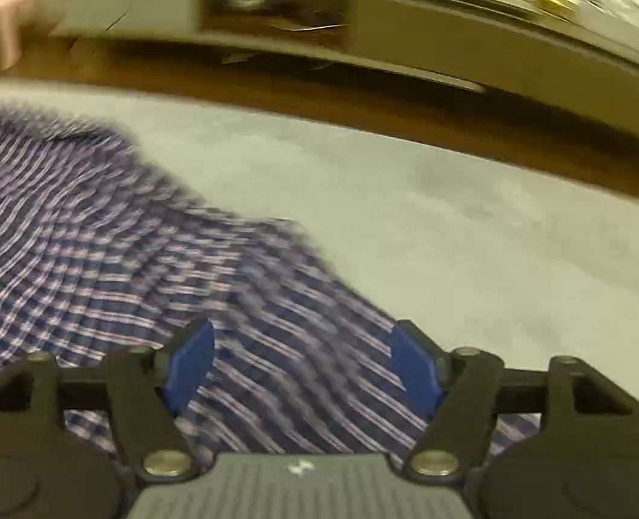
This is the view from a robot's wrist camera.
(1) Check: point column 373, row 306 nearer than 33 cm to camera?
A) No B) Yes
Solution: B) Yes
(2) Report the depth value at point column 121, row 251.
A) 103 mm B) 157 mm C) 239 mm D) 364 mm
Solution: C) 239 mm
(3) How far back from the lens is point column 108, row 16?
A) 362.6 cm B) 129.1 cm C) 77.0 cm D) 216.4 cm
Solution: B) 129.1 cm
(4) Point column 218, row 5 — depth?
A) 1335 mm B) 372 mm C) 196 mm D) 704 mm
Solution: A) 1335 mm
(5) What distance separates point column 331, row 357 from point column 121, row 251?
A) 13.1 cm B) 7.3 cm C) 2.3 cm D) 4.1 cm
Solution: A) 13.1 cm
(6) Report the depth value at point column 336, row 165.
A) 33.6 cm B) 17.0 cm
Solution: A) 33.6 cm
